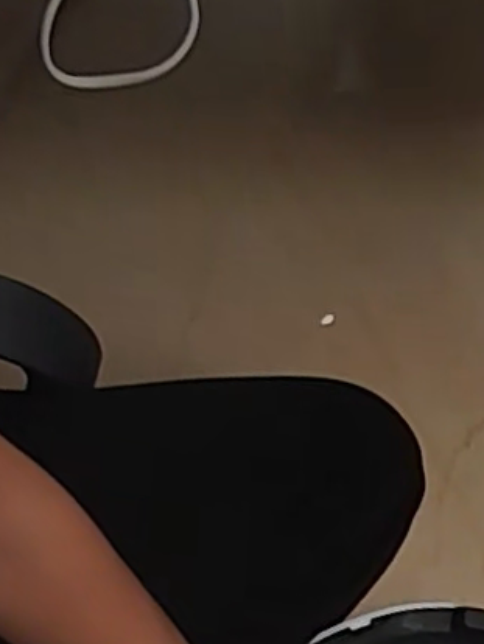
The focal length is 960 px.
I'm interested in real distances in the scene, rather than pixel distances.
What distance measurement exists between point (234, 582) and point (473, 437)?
0.67 meters

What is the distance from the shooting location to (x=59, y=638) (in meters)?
0.48

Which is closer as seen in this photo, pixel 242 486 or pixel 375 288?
pixel 242 486

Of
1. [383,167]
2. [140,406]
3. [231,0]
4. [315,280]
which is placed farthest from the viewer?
[315,280]

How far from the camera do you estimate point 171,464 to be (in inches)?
25.47

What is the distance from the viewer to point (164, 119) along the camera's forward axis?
3.985ft

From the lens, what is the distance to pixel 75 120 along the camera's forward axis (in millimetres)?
1258

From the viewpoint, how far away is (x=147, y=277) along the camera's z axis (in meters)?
1.37

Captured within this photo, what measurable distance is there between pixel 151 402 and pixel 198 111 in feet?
2.07

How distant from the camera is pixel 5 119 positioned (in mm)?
1285

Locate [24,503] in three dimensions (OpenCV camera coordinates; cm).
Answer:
(-10.0, 8.3, 43.6)

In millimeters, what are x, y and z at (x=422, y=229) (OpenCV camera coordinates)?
(237, -121, 1272)

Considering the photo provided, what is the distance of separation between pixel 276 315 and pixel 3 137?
445 millimetres

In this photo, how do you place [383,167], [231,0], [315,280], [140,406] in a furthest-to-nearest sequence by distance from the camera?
[315,280] > [383,167] > [231,0] > [140,406]

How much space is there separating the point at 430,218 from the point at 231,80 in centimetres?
32.5

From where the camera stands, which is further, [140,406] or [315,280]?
[315,280]

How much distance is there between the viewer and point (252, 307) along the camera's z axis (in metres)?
1.36

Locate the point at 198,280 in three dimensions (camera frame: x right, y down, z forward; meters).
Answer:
(-0.062, -0.058, 1.358)

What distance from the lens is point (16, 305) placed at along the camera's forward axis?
1.943 ft

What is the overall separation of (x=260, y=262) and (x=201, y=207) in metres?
0.11

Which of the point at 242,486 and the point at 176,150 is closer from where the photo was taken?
the point at 242,486

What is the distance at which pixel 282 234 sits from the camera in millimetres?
1292

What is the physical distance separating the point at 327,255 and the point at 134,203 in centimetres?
27.2
